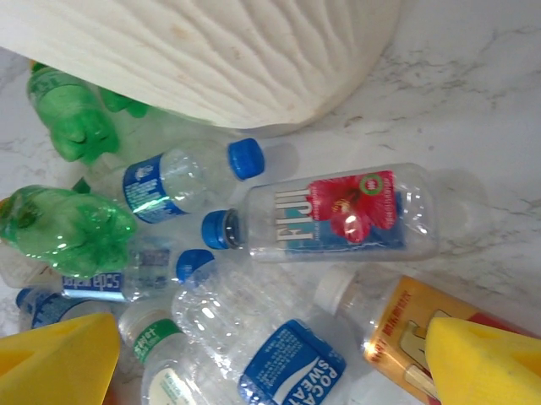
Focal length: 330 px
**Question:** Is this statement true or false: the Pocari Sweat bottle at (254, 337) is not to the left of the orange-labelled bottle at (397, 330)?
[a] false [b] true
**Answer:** a

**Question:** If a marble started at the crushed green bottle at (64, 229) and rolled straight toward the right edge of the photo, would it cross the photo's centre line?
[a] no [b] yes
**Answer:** b

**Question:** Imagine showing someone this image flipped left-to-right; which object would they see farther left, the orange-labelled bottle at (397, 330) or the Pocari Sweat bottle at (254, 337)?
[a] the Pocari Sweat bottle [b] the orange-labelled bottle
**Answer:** b

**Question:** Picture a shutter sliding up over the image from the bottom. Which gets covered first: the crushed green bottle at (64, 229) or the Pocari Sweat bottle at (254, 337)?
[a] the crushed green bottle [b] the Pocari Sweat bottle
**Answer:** b

